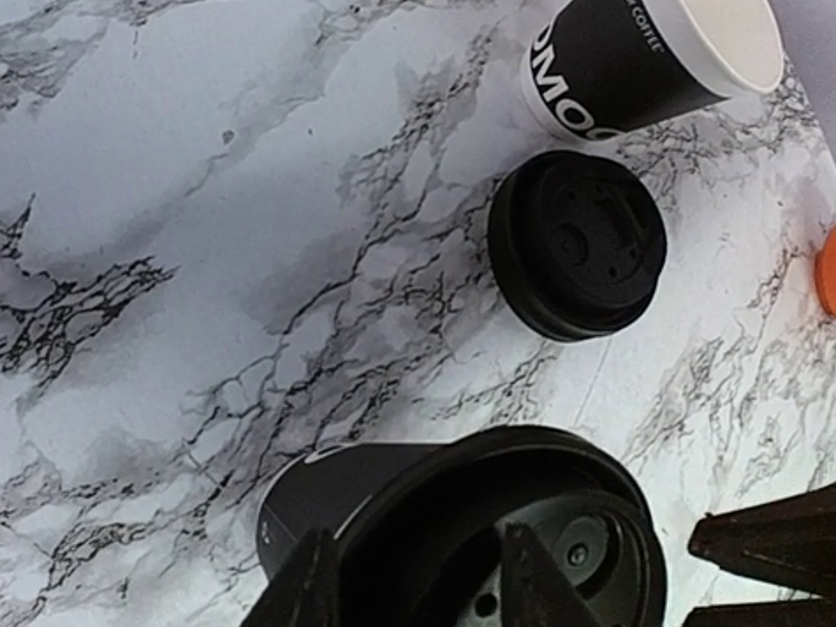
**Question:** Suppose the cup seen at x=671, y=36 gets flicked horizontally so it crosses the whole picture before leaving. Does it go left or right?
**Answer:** left

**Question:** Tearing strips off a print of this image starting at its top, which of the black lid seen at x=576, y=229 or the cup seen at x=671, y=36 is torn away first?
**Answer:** the cup

